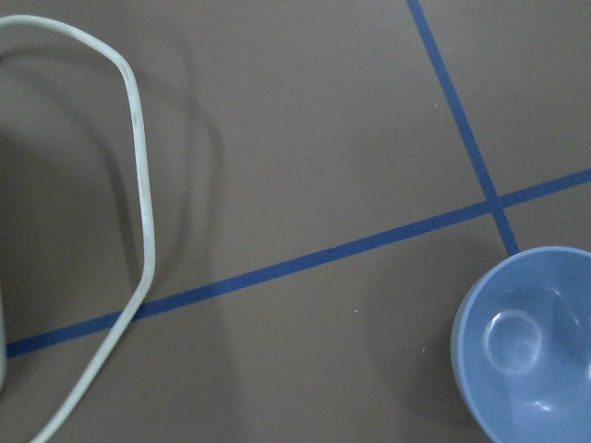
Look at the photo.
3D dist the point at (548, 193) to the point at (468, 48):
4.9 inches.
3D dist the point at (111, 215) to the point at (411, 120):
8.7 inches.
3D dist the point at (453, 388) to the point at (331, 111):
8.2 inches.
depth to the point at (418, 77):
12.5 inches.
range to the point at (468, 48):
12.8 inches.
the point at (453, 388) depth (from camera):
11.3 inches.
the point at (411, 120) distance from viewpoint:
12.3 inches.
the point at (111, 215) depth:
11.5 inches.
